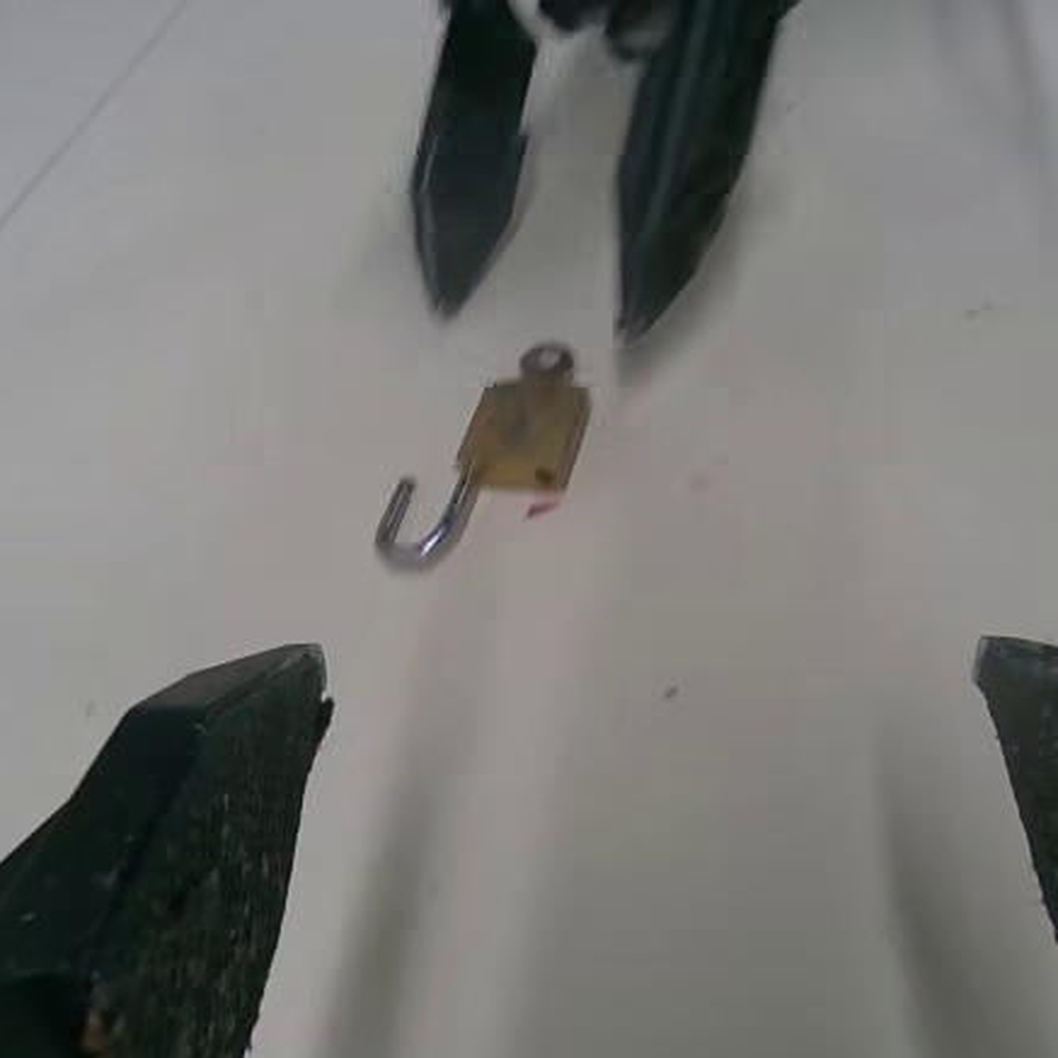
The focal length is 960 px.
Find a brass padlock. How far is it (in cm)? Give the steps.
Location: (521, 441)
Edge pixels: (405, 570), (576, 385)
Span in pixels = √((576 − 405)² + (570 − 385)²) = 252 px
Actual span ≈ 5.4 cm
Distance = focal length × actual span / span in pixels = 960 × 5.4 / 252 = 20.6 cm
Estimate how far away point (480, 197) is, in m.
0.224
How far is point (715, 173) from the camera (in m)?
0.178
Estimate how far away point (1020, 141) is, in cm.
22.3
